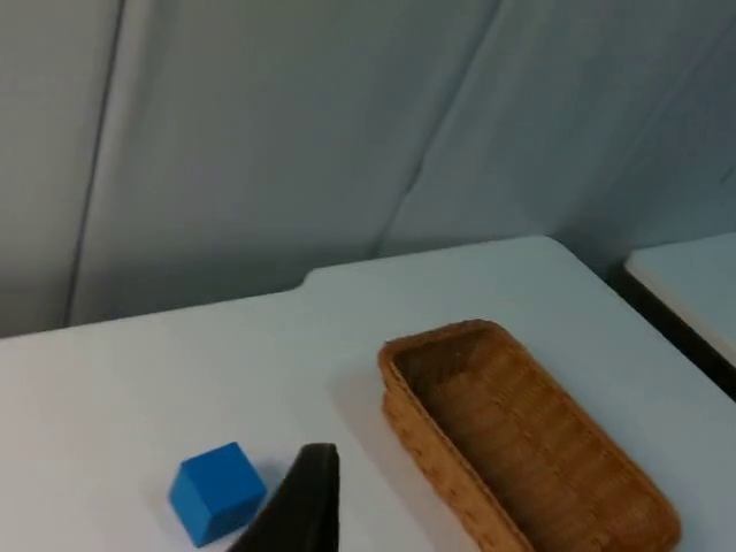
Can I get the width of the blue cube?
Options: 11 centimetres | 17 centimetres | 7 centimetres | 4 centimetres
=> 7 centimetres
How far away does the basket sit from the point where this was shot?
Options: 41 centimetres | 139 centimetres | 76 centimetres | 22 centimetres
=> 76 centimetres
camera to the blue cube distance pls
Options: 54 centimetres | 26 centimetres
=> 54 centimetres
